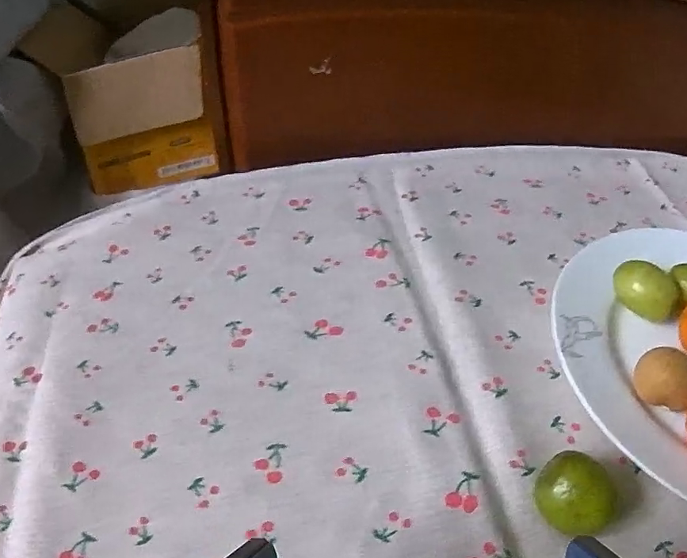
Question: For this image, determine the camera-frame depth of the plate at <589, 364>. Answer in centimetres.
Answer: 24.0 cm

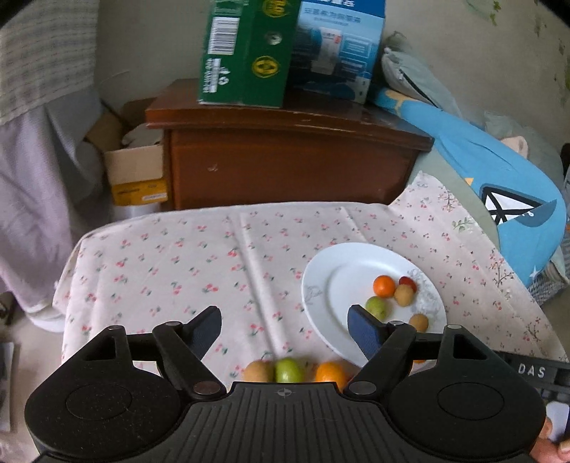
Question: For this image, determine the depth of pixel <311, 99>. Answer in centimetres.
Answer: 44.2 cm

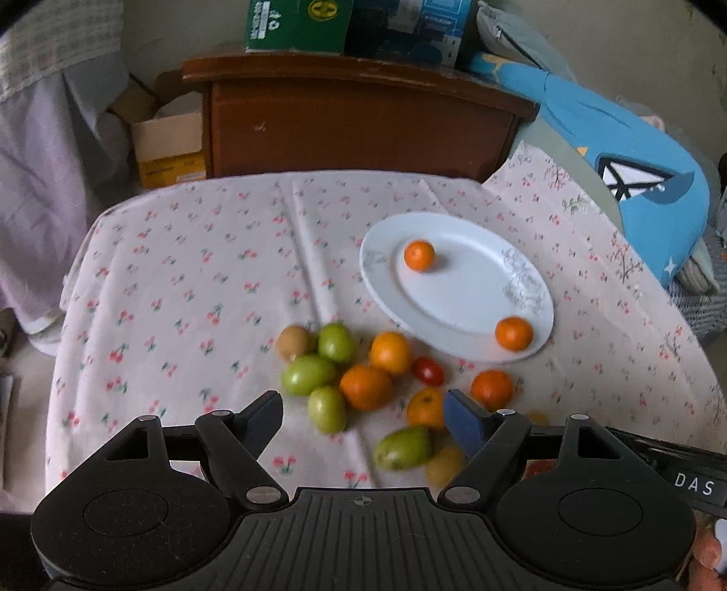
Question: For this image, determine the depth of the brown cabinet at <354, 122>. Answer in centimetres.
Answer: 38.4 cm

